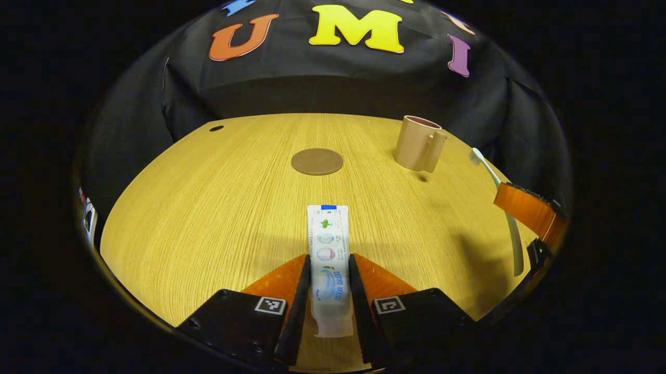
The range from the camera to the cup located at column 419, row 143 is 25 centimeters.
The photo places the coaster located at column 317, row 161 at a depth of 29 centimeters.
The distance between the lens and the desk located at column 218, row 208 is 20 centimeters.
Out of the toothpaste located at column 328, row 259 and the surface at column 358, row 276, closest to the camera is the surface at column 358, row 276.
The estimated distance from the coaster located at column 317, row 161 to the toothpaste located at column 328, row 259 is 21 centimeters.
The estimated distance from the desk located at column 218, row 208 to the surface at column 431, row 228 is 30 centimeters.
The cup located at column 419, row 143 and the surface at column 196, row 257 are 38 centimeters apart.
